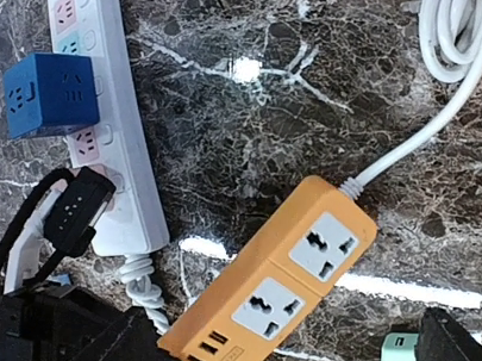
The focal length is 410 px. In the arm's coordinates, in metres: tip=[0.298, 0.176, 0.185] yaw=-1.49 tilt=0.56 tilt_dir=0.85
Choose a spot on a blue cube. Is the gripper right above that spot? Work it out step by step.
Blue cube: pixel (50, 93)
Where the gripper would land: (396, 191)
Error right in the image ≈ -0.238 m
Error up in the image ≈ 0.067 m
Image right, in the arm's axes = (cos(yaw), sin(yaw)) = (cos(-1.49), sin(-1.49)) = (0.081, -0.997)
Image up, in the arm's axes = (-sin(yaw), cos(yaw)) = (0.997, 0.081)
Move = error right × image right + error up × image up = -0.238 × (0.081, -0.997) + 0.067 × (0.997, 0.081) = (0.048, 0.243) m
Goal = tip + move = (0.298, 0.176) + (0.048, 0.243) = (0.346, 0.419) m
Length of the move = √(0.048² + 0.243²) = 0.248 m
Lined up (within 0.02 m)? 0.248 ≥ 0.02, so no
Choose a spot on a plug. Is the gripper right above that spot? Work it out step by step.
Plug: pixel (288, 267)
Where the gripper would land: (396, 191)
Error right in the image ≈ -0.049 m
Error up in the image ≈ -0.033 m
Image right, in the arm's axes = (cos(yaw), sin(yaw)) = (cos(-1.49), sin(-1.49)) = (0.081, -0.997)
Image up, in the arm's axes = (-sin(yaw), cos(yaw)) = (0.997, 0.081)
Move = error right × image right + error up × image up = -0.049 × (0.081, -0.997) + (-0.033) × (0.997, 0.081) = (-0.037, 0.046) m
Goal = tip + move = (0.298, 0.176) + (-0.037, 0.046) = (0.261, 0.222) m
Length of the move = √((-0.037)² + 0.046²) = 0.059 m
Lined up (within 0.02 m)? 0.059 ≥ 0.02, so no
